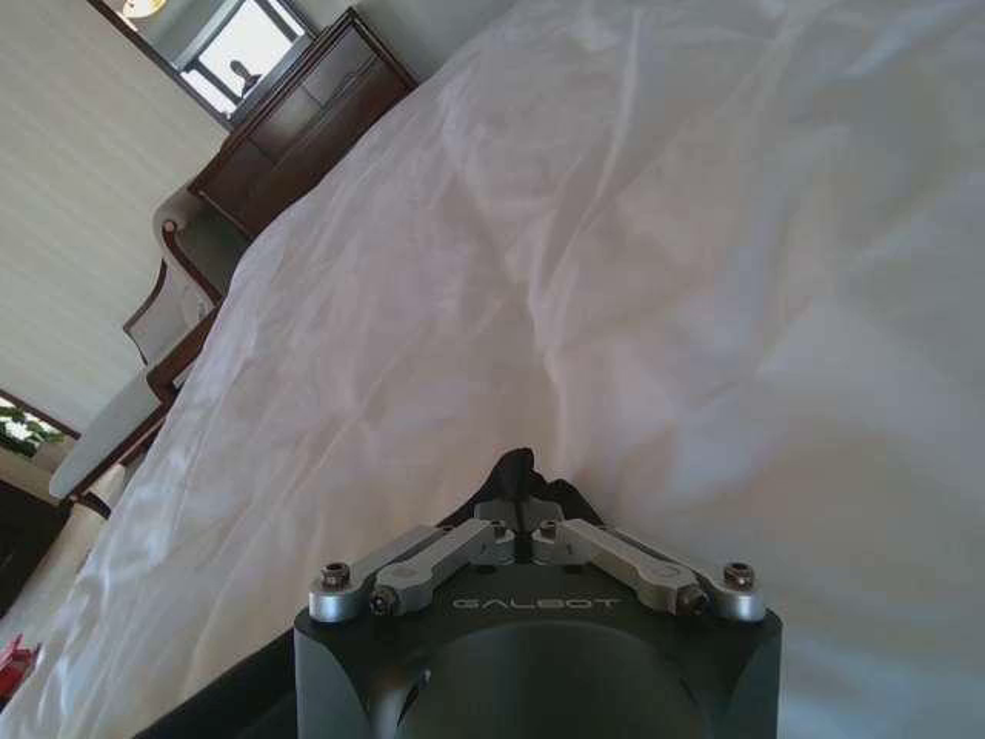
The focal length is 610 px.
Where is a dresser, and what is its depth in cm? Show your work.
Position in the image: (347, 80)
Endpoints: (216, 208), (383, 44)
Size in the image = √((383 - 216)² + (208 - 44)²) = 234 px
Physical size ≈ 111.0 cm
Depth = focal length × physical size / size in the image = 610 × 111.0 / 234 = 289.4 cm
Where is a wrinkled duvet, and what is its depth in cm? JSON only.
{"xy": [662, 245], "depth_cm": 32.0}
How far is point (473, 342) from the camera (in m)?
0.421
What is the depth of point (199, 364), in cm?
112.1
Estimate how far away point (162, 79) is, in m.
3.013
